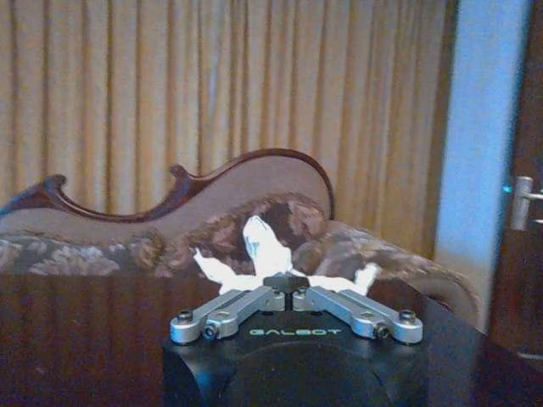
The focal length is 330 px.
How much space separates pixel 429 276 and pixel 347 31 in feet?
6.22

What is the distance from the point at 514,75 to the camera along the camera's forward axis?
1.49 metres

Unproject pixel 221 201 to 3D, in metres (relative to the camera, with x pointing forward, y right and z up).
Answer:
(1.612, -0.223, 0.023)

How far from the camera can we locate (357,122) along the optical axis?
90.68 inches

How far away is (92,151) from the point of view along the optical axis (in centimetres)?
205.5

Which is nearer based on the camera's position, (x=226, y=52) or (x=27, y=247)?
(x=27, y=247)

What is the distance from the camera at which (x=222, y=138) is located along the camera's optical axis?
2142 millimetres

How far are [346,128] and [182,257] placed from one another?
4.863 ft

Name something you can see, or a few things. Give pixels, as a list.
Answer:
- white tissue [259, 249]

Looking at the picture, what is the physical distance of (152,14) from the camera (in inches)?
79.34

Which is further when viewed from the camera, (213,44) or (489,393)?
(213,44)

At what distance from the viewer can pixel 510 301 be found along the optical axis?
1498mm

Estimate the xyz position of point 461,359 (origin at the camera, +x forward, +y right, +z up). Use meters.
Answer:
(0.320, 0.188, -0.150)

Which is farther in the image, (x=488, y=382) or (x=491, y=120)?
(x=491, y=120)

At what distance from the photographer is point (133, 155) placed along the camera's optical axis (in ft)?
6.87

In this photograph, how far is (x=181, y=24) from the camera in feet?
6.71

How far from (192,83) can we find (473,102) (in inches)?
63.58

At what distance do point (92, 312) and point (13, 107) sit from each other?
86.20 inches
